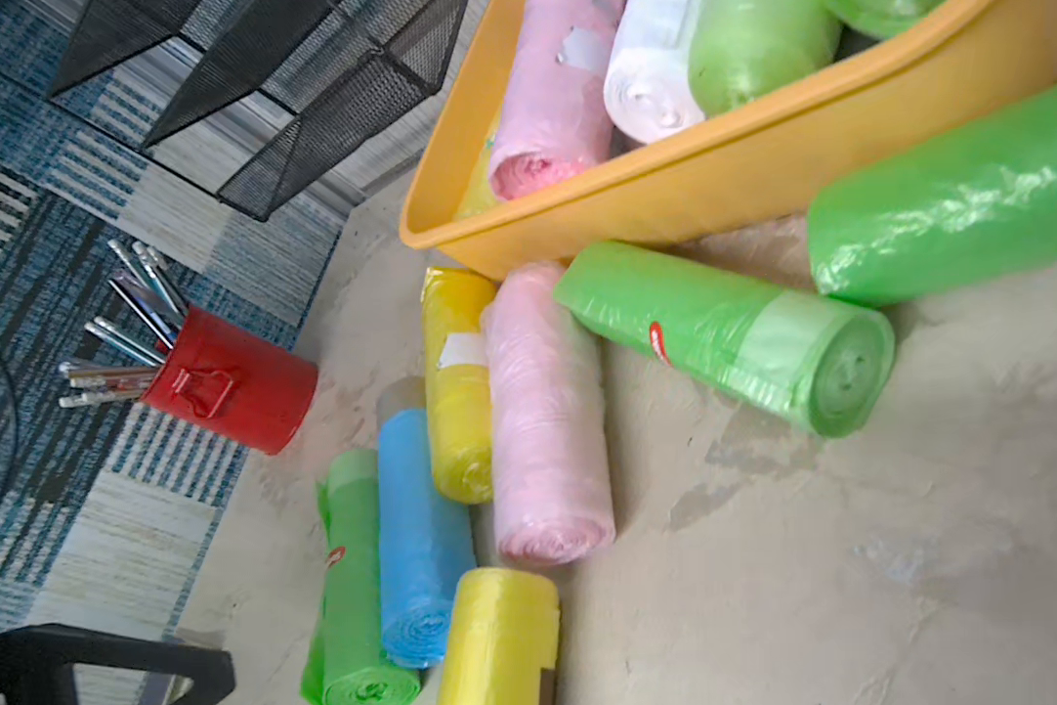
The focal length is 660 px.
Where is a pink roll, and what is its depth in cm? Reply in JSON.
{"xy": [553, 507], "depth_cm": 26.4}
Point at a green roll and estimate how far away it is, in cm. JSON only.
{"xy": [801, 353], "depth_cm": 20.8}
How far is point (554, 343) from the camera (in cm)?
30.7
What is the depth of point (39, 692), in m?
0.25
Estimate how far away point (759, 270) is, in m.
0.29
